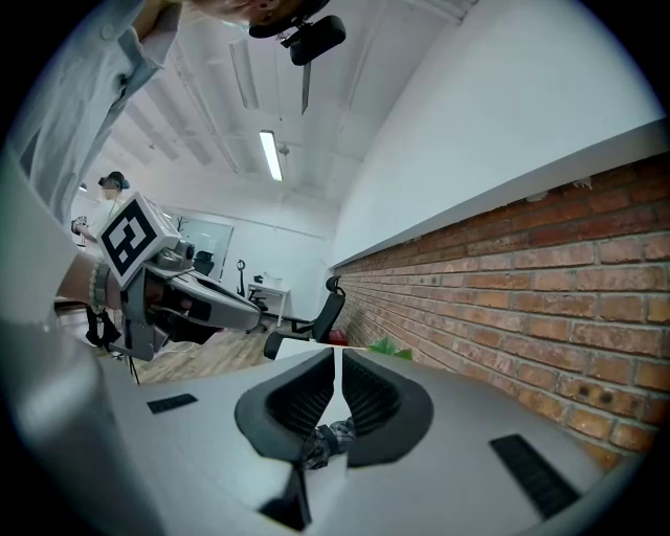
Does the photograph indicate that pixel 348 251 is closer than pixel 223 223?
Yes

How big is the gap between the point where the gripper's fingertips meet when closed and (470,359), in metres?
0.59

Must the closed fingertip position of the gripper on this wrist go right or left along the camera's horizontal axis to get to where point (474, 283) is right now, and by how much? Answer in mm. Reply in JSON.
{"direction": "right", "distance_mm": 504}

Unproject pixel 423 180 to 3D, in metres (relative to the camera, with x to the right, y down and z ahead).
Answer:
(0.429, -0.420, 0.664)

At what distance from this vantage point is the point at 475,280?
1.498ft

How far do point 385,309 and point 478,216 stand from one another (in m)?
0.80

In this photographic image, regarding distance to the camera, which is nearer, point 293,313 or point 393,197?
point 393,197

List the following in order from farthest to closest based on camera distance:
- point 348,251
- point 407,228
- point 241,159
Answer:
1. point 241,159
2. point 348,251
3. point 407,228

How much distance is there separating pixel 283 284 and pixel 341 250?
2.05 metres

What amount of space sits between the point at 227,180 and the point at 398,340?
530.3cm

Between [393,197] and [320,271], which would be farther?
[320,271]

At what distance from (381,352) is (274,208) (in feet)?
13.75

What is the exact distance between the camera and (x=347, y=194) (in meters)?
3.28

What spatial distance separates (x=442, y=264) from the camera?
64.4 centimetres

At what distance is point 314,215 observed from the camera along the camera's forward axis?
156.66 inches

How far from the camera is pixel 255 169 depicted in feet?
11.03

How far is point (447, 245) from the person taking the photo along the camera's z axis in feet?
2.07

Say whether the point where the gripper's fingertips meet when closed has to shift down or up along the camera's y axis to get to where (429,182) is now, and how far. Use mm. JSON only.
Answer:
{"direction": "up", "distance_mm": 434}

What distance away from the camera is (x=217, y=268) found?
3621 millimetres

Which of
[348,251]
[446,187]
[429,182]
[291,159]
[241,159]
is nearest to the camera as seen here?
[446,187]

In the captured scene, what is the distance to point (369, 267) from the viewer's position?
5.227 ft

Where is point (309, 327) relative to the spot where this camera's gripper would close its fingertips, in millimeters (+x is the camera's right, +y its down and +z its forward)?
(-329, 714, 1785)

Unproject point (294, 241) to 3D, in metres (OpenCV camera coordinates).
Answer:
(-1.047, -0.626, 3.888)

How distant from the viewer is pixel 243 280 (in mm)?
3691

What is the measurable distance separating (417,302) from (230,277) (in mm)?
4273

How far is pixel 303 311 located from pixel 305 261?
127.6cm

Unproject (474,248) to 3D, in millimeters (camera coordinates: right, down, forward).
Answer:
(524, -66, 483)
